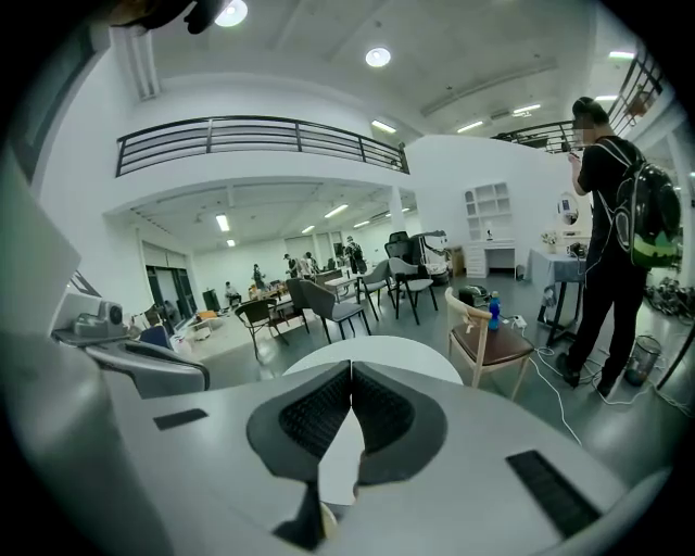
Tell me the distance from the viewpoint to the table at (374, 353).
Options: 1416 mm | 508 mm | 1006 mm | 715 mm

508 mm

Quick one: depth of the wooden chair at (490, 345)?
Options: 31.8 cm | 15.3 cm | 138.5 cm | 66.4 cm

66.4 cm

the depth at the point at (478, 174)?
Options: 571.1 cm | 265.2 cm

265.2 cm

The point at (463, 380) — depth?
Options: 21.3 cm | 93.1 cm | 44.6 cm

93.1 cm

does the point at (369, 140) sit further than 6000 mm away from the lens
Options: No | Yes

No

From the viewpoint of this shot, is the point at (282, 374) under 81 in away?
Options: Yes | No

Yes

